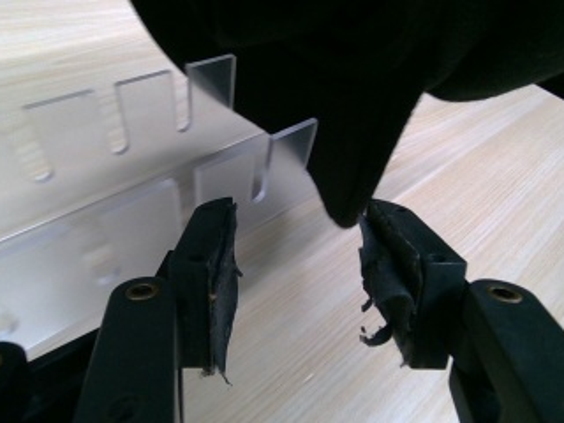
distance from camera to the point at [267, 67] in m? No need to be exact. about 0.19 metres
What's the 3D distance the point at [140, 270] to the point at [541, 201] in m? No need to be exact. about 0.29 metres
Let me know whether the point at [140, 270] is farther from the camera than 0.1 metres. yep
